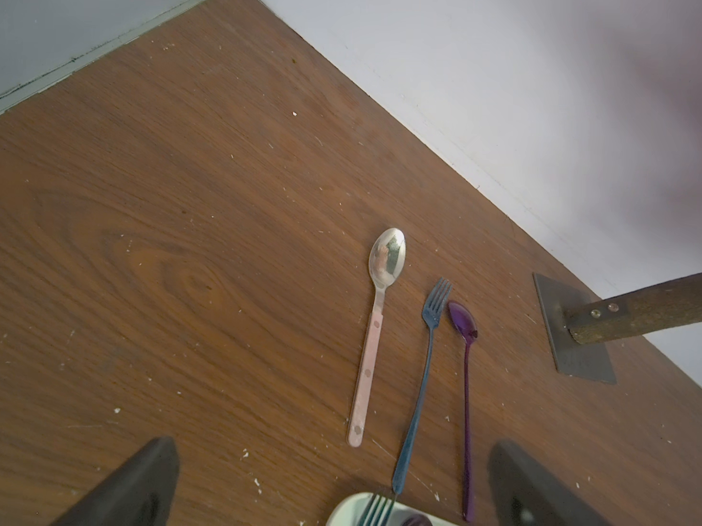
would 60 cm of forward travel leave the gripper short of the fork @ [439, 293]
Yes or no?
no
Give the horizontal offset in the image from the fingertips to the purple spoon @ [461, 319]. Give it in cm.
right: 16
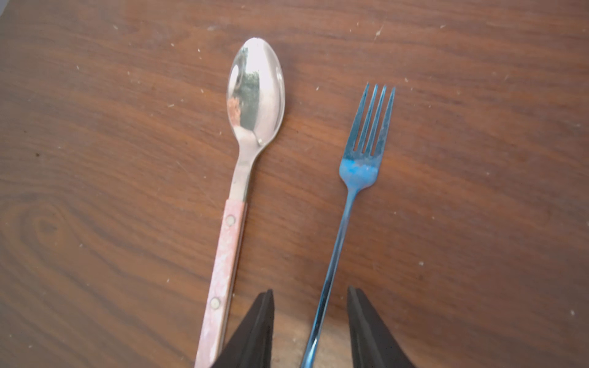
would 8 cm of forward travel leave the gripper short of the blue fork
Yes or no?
no
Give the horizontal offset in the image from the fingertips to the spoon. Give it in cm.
left: 3
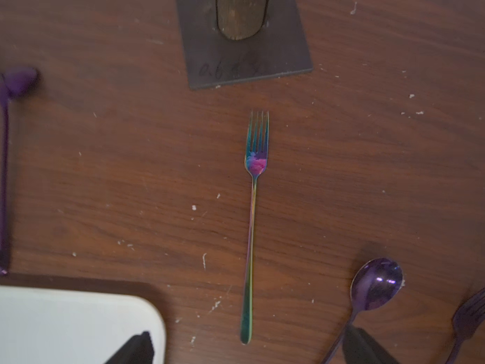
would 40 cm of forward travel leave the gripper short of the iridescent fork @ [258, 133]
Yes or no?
no
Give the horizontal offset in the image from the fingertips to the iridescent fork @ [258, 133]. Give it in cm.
right: 2
